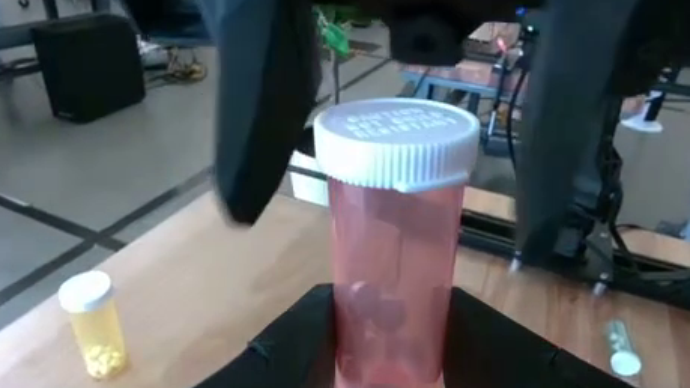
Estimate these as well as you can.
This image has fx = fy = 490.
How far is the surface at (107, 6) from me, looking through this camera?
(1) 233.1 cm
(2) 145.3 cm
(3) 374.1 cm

(3)

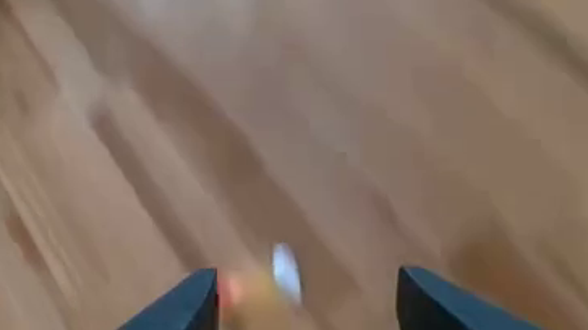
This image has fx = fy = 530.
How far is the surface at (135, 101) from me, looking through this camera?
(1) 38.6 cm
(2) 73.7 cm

(1)

